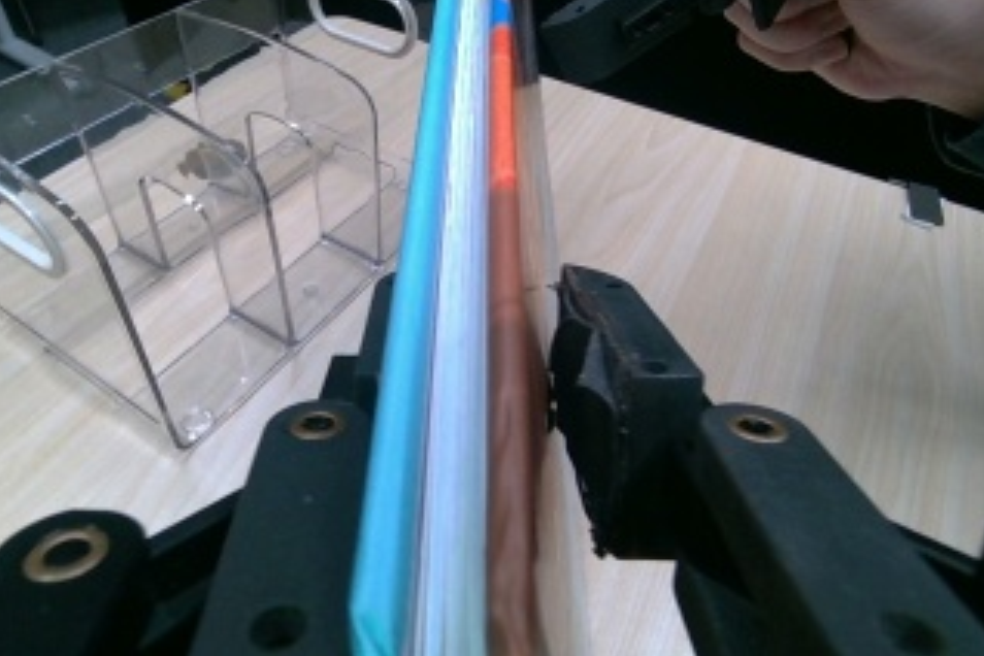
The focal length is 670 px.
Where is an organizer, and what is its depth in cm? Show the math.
Pixel: (137, 261)
Edge pixels: (142, 23), (274, 367)
Size in pixels = sqrt((274 - 142)^2 + (367 - 23)^2) = 368 px
Physical size: about 20.2 cm
Depth = focal length * physical size / size in pixels = 670 * 20.2 / 368 = 36.8 cm
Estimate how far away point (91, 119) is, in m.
0.36
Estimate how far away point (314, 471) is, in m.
0.07
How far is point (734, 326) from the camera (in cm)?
39.4
